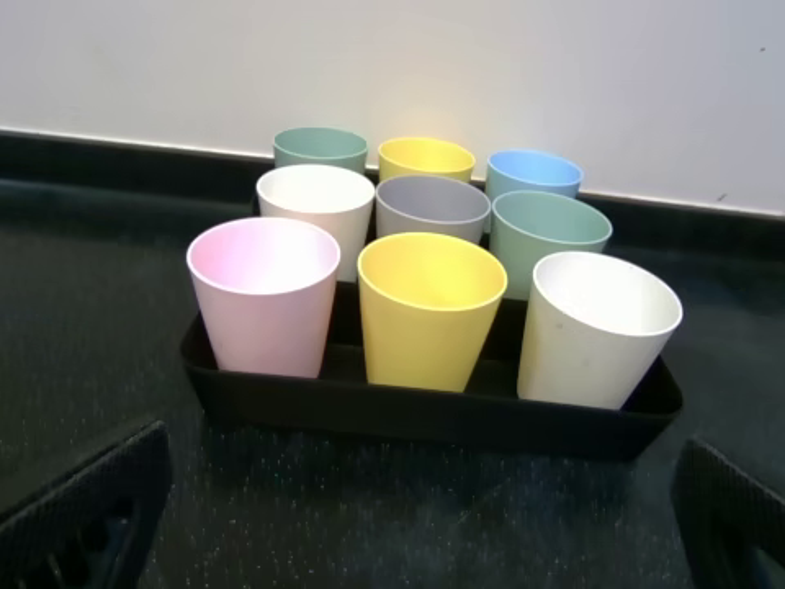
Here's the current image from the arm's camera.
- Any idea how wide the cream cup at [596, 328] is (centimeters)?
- 6.5 cm
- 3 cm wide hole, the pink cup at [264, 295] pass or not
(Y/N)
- N
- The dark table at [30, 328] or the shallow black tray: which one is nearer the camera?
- The shallow black tray
